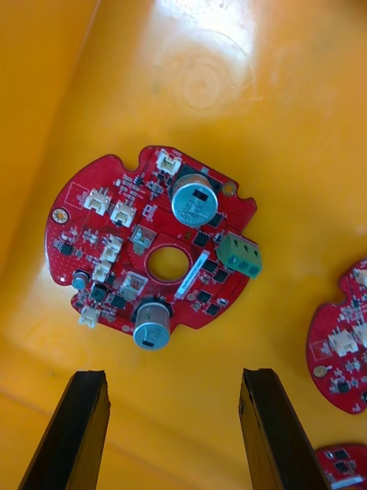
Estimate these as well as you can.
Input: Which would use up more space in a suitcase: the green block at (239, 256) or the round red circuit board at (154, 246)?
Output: The round red circuit board.
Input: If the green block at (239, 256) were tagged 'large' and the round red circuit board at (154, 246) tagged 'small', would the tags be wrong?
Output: Yes.
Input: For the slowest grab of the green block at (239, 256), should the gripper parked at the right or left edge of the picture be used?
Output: Left.
